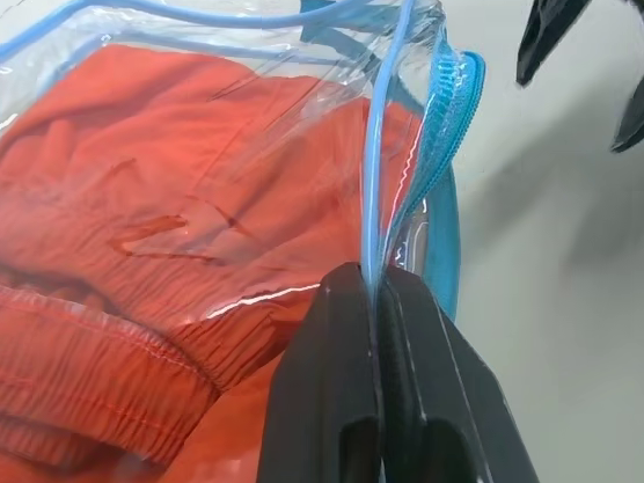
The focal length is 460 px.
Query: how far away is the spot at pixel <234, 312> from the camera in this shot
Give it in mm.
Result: Roughly 121 mm.
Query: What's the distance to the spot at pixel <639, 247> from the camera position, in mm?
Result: Roughly 175 mm.
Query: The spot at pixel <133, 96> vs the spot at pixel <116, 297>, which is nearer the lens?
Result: The spot at pixel <116, 297>.
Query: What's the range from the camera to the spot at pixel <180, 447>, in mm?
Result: Roughly 112 mm.
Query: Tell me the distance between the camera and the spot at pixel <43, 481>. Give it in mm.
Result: Roughly 111 mm.
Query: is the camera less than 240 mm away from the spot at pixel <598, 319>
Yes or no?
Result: Yes.
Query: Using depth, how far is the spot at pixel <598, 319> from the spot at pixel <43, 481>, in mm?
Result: Roughly 175 mm.
